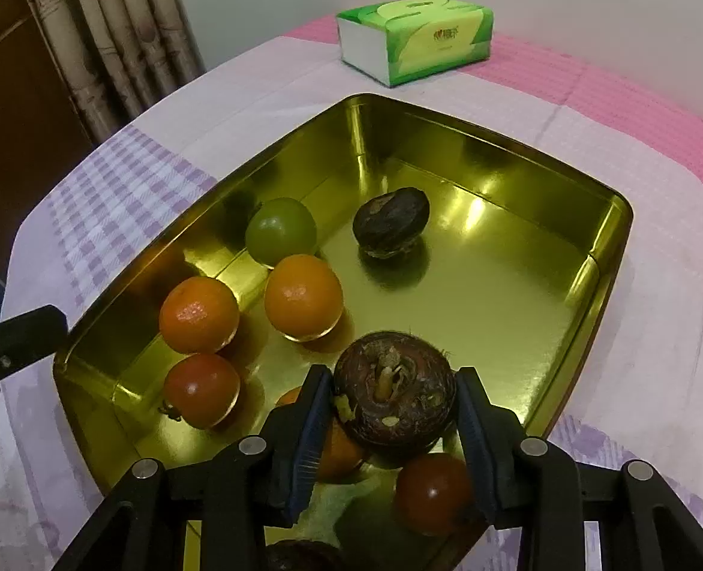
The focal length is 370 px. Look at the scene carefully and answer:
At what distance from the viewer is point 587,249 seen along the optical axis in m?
0.172

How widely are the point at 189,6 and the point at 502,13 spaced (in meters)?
0.938

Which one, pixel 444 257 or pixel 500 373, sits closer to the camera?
pixel 500 373

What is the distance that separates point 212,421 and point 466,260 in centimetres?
14.7

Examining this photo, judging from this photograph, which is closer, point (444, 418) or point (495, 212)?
point (444, 418)

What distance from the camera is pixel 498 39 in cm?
36.2

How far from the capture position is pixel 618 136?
233mm

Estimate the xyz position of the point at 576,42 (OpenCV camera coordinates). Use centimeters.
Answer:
(26.0, -29.4, 30.9)

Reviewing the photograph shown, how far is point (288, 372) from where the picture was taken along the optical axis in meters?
0.169

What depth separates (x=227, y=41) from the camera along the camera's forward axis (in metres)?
0.802

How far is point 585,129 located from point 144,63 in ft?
3.774

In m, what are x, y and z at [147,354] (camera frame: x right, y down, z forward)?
(-0.115, 0.038, 0.182)

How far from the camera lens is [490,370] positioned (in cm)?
15.3

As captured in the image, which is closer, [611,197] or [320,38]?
[611,197]

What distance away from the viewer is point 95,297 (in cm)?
21.7

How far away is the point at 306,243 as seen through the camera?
18.4 centimetres

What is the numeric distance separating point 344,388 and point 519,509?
0.205ft

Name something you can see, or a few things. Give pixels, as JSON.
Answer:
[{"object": "gold tin tray", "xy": [618, 234]}]
